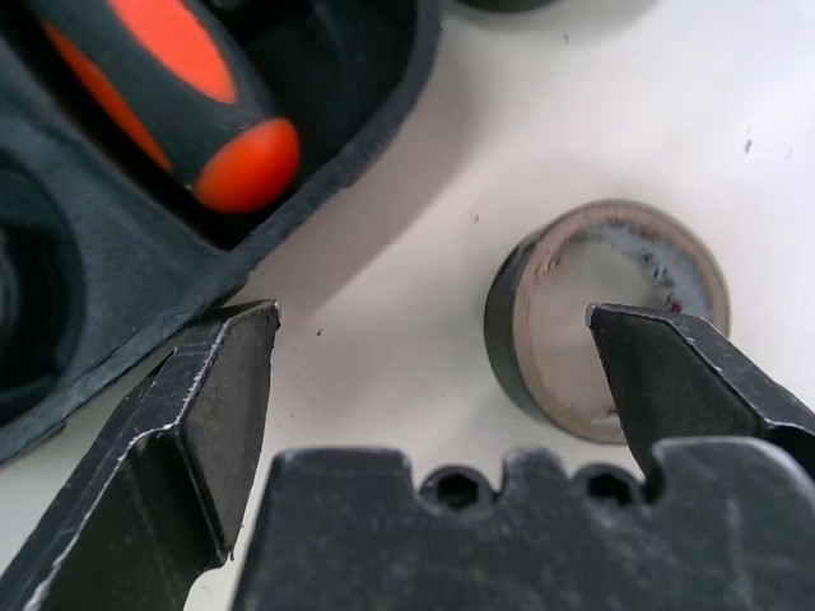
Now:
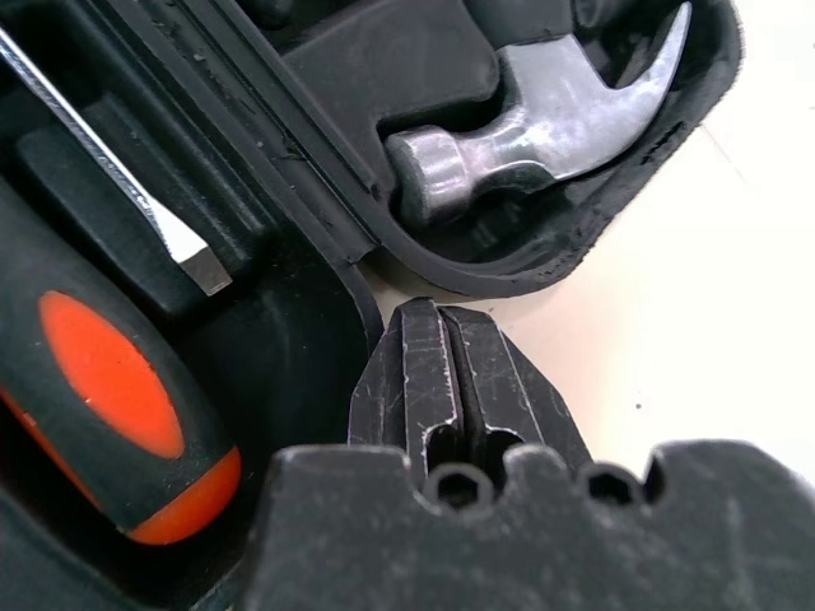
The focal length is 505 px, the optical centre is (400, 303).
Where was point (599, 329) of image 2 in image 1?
[680, 60]
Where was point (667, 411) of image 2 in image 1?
[762, 144]
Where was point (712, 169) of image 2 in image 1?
out of view
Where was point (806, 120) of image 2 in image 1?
out of view
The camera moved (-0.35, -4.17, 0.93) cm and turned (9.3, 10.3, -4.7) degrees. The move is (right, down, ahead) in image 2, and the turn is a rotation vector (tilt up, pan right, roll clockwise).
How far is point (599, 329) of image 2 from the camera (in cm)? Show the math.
Match in image 1: (680, 60)
Lens distortion: small
Without the rotation = (680, 60) rotated by (-9.3, -10.3, 4.7) degrees = (572, 185)
Shift in y = 185 − 329 = -144 px
Pixels from centre = 185 − 303 = -118 px
Depth = (focal length × move down − pixels from centre × move ahead) / shift = (505 × (-4.17) − (-118) × 0.93) / (-144) = (-2105.85 − (-109.74)) / (-144) = -1996.11 / (-144) = 13.9 cm
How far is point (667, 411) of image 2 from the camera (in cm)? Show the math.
Match in image 1: (762, 144)
Lens distortion: small
Without the rotation = (762, 144) rotated by (-9.3, -10.3, 4.7) degrees = (638, 264)
Shift in y = 264 − 411 = -147 px
Pixels from centre = 264 − 303 = -39 px
Depth = (focal length × move down − pixels from centre × move ahead) / shift = (505 × (-4.17) − (-39) × 0.93) / (-147) = (-2105.85 − (-36.27)) / (-147) = -2069.58 / (-147) = 14.1 cm
